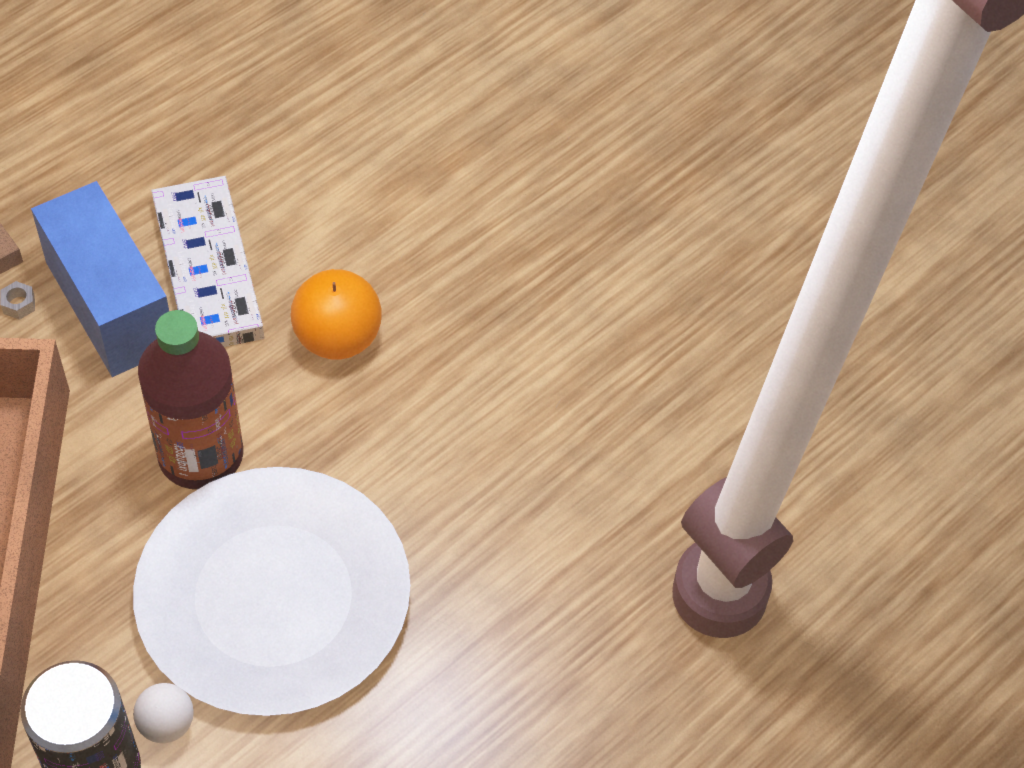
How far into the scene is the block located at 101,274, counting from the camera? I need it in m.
1.6 metres
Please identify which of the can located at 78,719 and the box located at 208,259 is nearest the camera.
the can
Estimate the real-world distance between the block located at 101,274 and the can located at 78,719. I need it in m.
0.4 metres
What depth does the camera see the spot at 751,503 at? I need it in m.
1.4 metres
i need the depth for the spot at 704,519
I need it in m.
1.4 metres
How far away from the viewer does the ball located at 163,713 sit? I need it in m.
1.4 metres
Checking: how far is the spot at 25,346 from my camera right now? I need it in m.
1.5 metres
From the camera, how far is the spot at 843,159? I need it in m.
1.8 metres
